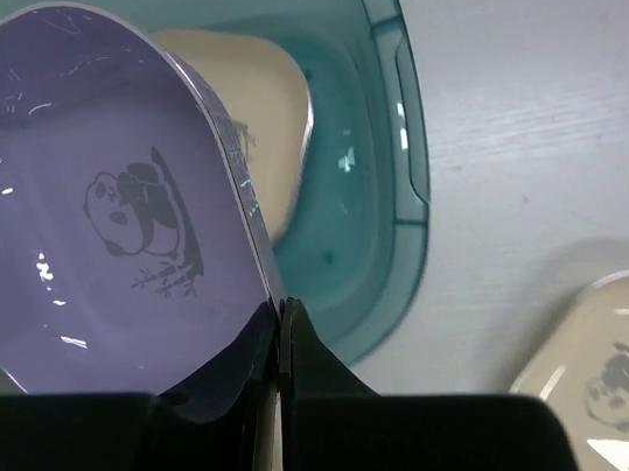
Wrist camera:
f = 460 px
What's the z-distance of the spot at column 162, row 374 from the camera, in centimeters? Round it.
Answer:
19 cm
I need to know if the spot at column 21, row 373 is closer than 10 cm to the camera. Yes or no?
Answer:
no
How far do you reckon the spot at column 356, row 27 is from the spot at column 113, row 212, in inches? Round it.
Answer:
6 in
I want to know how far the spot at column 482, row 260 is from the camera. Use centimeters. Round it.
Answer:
30 cm
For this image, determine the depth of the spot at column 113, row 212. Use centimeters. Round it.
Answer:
18 cm
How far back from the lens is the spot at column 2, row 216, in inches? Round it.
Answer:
7 in
